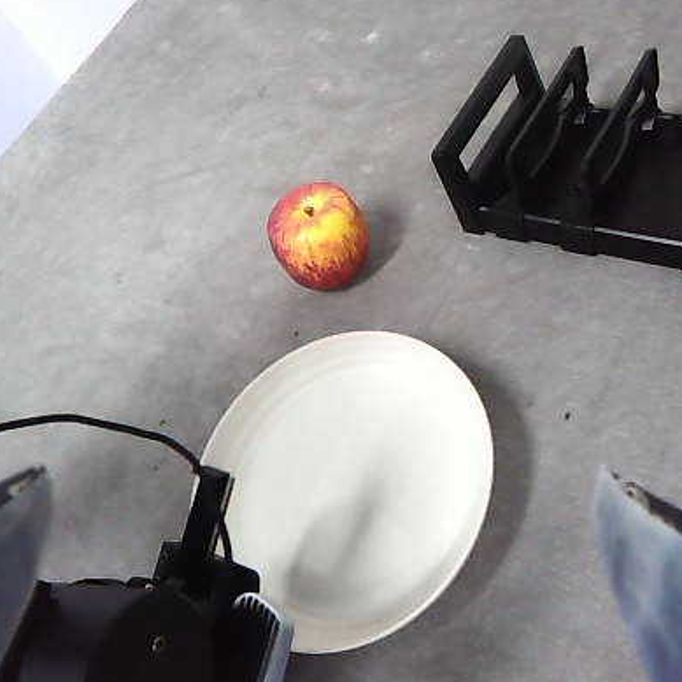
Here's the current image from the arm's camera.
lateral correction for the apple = left
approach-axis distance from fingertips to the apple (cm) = 42.6
